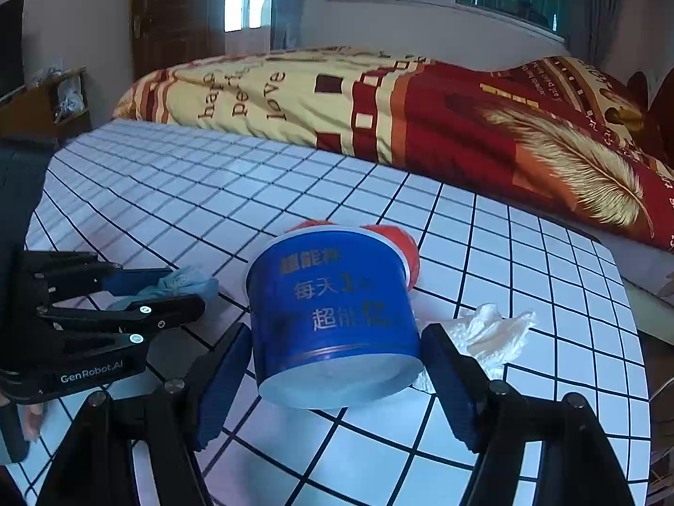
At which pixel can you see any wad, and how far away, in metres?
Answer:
column 186, row 280, 0.173 m
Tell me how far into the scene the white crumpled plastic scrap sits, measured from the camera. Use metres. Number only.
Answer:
0.136
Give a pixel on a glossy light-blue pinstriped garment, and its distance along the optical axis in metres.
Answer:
Not found.
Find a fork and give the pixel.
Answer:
Not in view.
